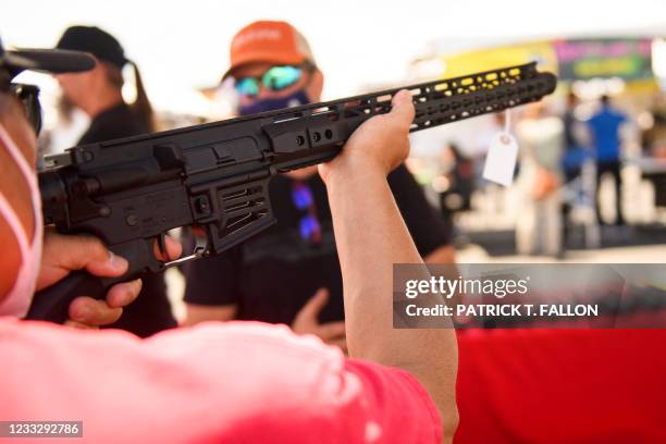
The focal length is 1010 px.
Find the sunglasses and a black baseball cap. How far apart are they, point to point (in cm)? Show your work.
Sunglasses: at (270, 79), depth: about 224.5 cm
Black baseball cap: at (94, 44), depth: about 243.7 cm
Offset across the image: about 45.2 cm
Depth offset = 243.7 - 224.5 = 19.2 cm
Total distance = sqrt(offset across the image^2 + depth offset^2) = sqrt(45.2^2 + 19.2^2) = 49.1 cm
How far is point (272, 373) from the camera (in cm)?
126.0
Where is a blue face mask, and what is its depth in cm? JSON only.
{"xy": [274, 103], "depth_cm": 222.9}
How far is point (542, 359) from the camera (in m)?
1.751
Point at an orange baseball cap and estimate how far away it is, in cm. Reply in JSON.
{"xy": [269, 46], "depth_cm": 225.8}
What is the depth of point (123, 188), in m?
1.551
